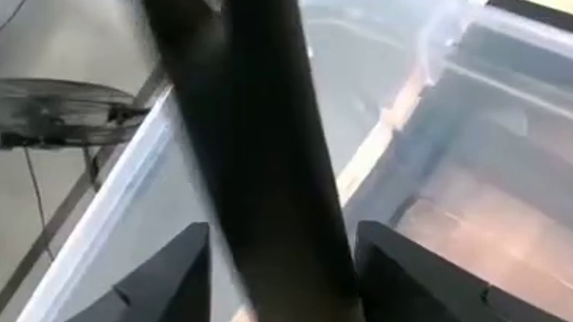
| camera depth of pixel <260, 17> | 0.07 metres |
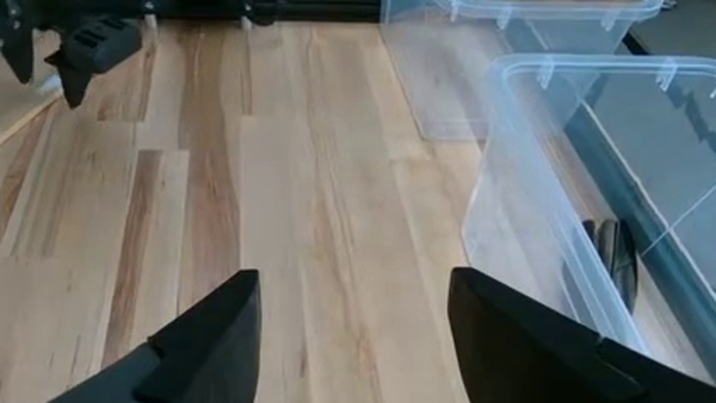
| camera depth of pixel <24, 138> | 0.46 metres |
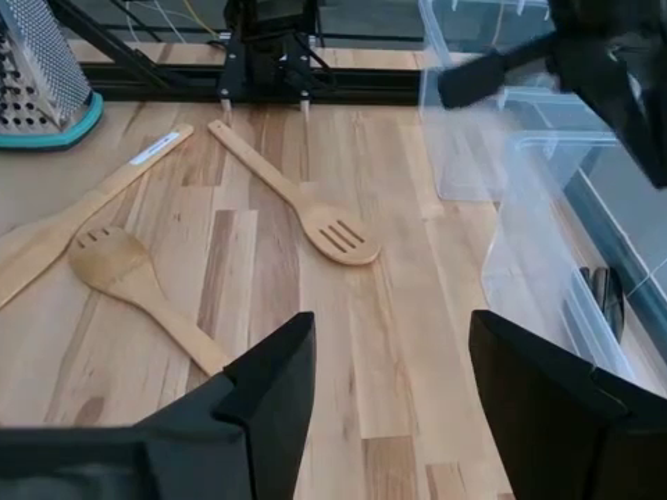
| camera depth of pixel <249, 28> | 0.57 metres |
